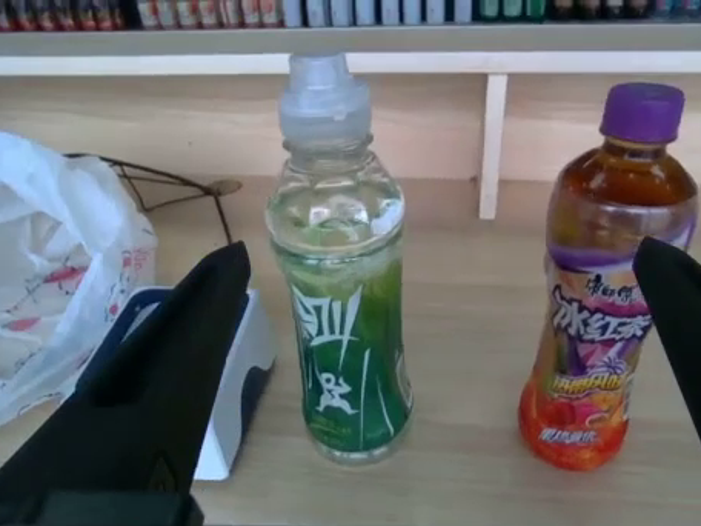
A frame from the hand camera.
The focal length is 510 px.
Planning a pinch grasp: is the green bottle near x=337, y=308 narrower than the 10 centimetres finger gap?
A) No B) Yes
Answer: B
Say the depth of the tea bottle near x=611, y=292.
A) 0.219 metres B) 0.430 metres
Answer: A
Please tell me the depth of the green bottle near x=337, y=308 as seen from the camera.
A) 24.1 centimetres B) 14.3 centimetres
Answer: A
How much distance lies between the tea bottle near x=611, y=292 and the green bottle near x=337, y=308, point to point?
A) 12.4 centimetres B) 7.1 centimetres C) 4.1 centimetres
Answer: A
